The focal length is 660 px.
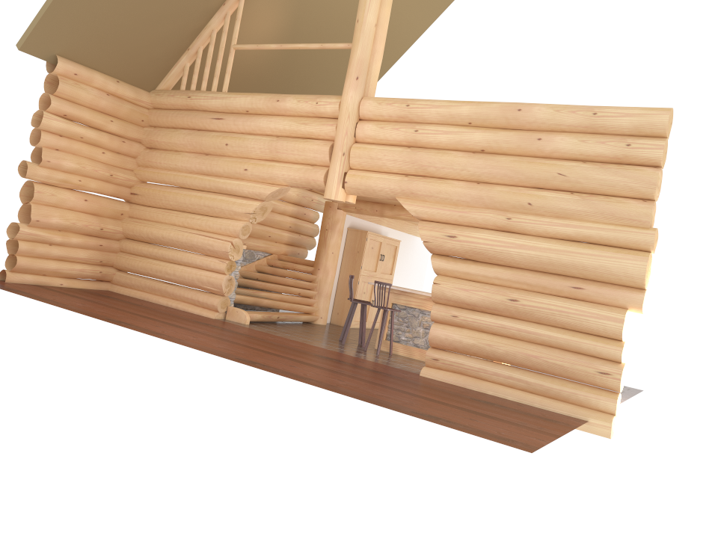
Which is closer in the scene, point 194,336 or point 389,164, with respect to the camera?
point 194,336

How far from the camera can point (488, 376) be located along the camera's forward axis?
396 inches

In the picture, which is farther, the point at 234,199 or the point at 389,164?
the point at 234,199

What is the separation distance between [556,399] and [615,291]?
1769 mm

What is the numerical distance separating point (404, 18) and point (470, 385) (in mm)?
10880

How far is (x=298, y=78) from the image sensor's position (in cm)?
1674

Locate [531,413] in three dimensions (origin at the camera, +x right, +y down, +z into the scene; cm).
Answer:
(234, 197, 895)

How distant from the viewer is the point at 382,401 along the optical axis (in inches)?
311

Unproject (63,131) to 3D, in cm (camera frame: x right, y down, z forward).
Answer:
(-565, -263, 1274)

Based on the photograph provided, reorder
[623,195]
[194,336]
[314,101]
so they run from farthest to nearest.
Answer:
[314,101]
[194,336]
[623,195]

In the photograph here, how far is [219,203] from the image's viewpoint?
1315cm

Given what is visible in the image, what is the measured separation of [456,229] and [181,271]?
232 inches

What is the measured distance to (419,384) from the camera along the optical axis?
9.63m

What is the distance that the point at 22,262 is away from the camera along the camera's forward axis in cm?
1254

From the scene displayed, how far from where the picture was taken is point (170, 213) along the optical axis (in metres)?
13.9

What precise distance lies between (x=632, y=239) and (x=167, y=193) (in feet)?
29.9

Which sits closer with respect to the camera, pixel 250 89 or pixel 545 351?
pixel 545 351

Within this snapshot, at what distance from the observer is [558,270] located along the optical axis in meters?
9.73

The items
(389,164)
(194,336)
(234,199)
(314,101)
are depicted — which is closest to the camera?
(194,336)

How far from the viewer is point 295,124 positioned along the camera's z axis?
1239 centimetres

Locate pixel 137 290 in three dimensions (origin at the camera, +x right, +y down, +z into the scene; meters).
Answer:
(-4.66, 0.48, 14.08)

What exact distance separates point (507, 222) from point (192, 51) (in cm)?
798

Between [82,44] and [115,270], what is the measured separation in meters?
4.69
